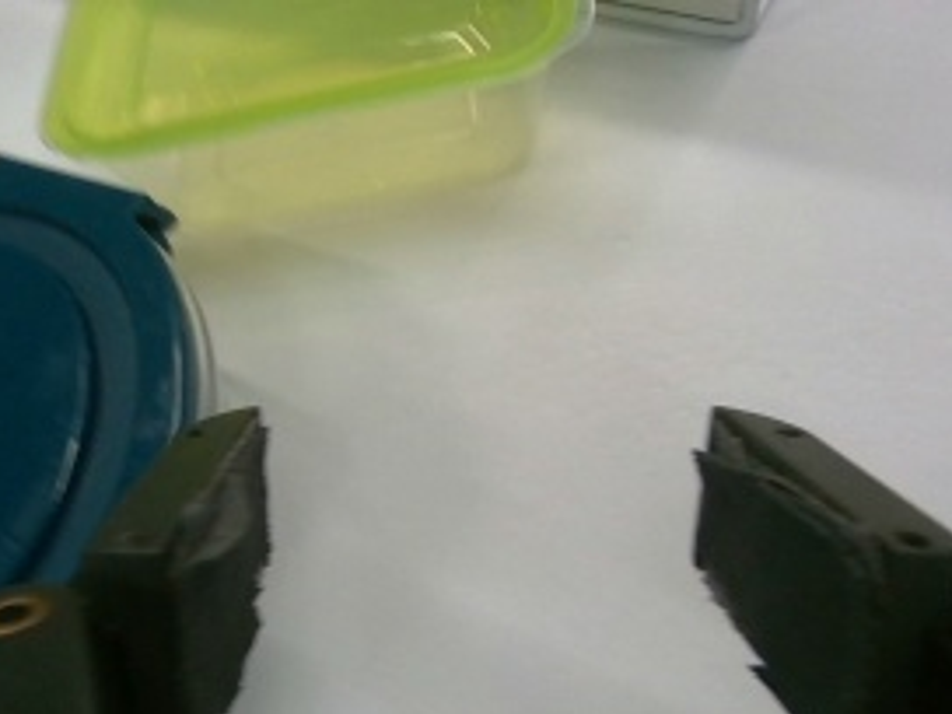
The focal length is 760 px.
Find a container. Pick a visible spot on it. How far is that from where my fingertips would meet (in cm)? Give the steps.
Where the fingertips would meet: at (479, 463), depth ≈ 11.2 cm
Container: at (274, 110), depth ≈ 20.1 cm
Forward = object depth − fingertip depth = 20.1 − 11.2 = 8.9 cm
Right of the fingertips ≈ -4.7 cm
Down from the fingertips ≈ -8.8 cm
Distance = √(forward² + right² + down²) = √(8.9² + (-4.7)² + (-8.8)²) = 13.4 cm
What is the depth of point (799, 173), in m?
0.218
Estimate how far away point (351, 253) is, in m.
0.238
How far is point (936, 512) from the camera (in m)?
0.173
